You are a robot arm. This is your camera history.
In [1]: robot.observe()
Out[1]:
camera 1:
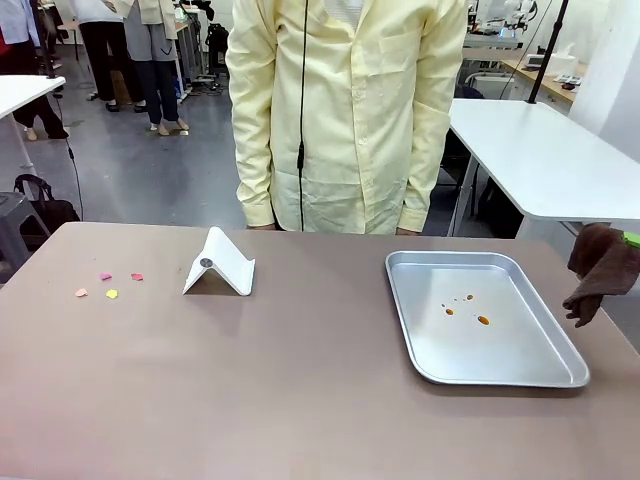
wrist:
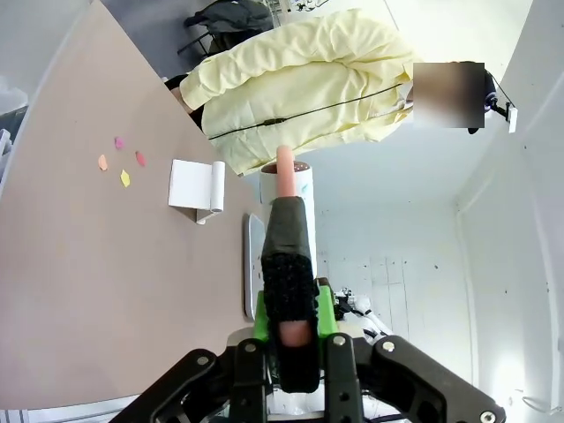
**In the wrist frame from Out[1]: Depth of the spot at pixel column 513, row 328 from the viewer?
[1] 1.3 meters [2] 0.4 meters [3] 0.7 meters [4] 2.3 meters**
4

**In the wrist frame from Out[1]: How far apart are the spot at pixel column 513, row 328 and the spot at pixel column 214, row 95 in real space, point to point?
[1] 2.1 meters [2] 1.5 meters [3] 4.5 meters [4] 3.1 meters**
4

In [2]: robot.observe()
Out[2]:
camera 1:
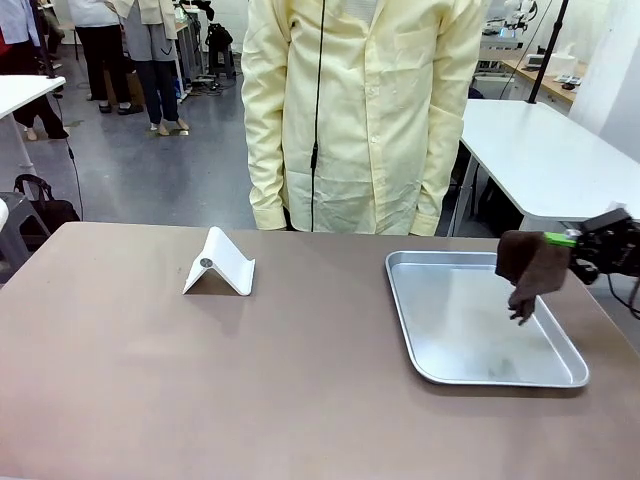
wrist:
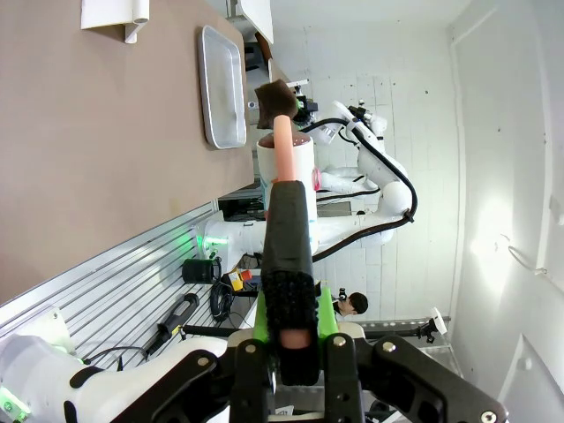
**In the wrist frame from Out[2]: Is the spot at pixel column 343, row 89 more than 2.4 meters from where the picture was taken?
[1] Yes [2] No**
1

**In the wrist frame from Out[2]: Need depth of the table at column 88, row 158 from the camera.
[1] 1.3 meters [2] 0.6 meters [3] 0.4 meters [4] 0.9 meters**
3

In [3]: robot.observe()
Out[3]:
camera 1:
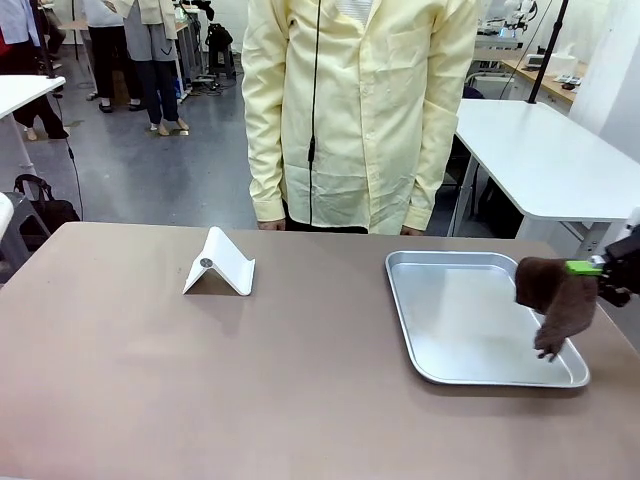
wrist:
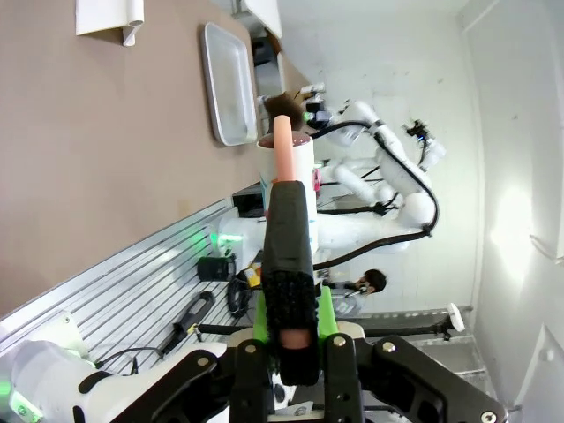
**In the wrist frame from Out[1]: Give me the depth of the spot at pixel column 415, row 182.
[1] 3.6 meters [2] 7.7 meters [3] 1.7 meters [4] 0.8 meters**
1

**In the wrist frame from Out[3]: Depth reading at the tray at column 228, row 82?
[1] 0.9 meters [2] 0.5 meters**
1

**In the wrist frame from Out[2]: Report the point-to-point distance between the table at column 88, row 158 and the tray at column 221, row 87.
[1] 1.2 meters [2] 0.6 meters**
2

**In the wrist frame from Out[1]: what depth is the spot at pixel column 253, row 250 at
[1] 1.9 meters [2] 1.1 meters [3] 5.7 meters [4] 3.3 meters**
2

